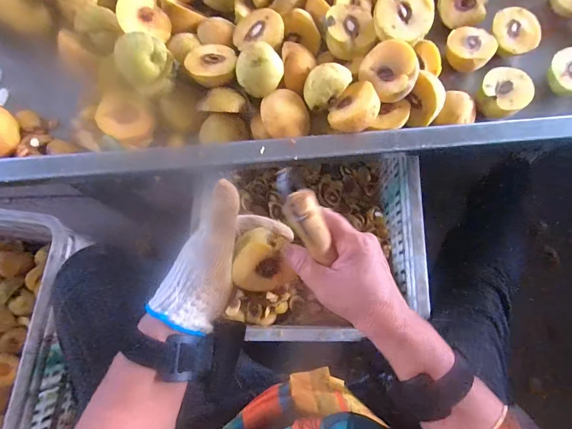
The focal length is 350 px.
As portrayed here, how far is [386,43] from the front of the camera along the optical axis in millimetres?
372

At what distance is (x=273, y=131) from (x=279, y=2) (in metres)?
0.166

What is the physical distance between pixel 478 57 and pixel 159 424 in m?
0.508

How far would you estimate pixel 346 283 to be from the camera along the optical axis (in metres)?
0.266

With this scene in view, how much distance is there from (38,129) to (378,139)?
402 millimetres

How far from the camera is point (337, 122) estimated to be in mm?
367

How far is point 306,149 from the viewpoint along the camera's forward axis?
373 millimetres

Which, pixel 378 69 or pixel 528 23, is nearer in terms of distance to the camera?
pixel 378 69

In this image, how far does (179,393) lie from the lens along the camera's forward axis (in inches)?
11.31

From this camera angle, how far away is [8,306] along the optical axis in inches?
27.48

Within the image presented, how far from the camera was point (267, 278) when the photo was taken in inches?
12.25

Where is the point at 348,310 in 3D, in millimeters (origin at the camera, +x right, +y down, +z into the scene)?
(49, 76, 268)

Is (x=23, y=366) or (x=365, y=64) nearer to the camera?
(x=365, y=64)

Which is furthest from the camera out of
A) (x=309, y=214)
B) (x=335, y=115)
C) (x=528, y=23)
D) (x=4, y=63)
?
(x=4, y=63)

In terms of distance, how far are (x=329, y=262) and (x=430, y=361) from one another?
0.352 feet

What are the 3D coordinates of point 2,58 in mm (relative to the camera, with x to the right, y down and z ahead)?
(-356, -196, 470)

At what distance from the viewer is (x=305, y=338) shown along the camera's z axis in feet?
1.583

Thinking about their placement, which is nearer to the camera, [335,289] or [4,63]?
[335,289]

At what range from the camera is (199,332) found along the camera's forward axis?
0.287m

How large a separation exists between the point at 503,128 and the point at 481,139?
0.032m

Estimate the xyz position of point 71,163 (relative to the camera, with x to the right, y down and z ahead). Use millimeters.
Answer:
(-217, -51, 370)

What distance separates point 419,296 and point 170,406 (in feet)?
1.197

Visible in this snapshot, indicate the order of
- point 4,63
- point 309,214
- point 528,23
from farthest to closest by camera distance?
1. point 4,63
2. point 528,23
3. point 309,214
